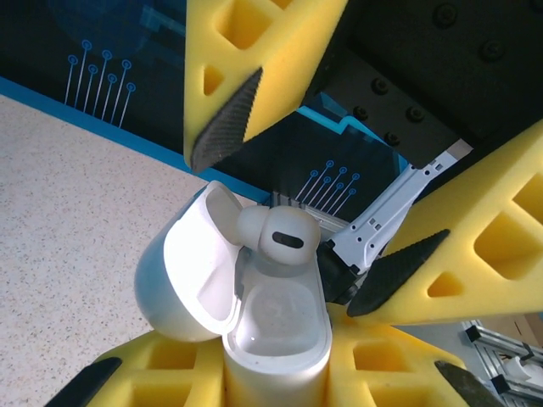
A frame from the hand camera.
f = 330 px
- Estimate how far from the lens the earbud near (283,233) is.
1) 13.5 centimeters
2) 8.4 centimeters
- 2) 8.4 centimeters
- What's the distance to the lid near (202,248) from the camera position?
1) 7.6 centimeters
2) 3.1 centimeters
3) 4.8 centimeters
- 1) 7.6 centimeters
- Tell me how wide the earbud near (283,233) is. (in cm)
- 2.1 centimeters
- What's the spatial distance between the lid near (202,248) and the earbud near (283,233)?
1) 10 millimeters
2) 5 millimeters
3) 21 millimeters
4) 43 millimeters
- 3) 21 millimeters
